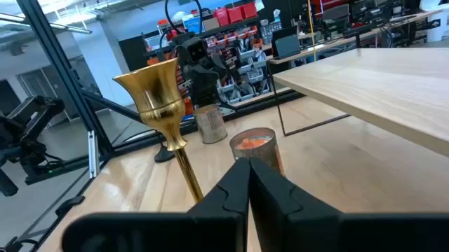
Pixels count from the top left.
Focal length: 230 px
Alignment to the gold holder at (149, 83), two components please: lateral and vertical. 0.046 meters to the left, 0.038 meters up
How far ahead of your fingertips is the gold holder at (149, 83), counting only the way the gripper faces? Around 0.010 meters
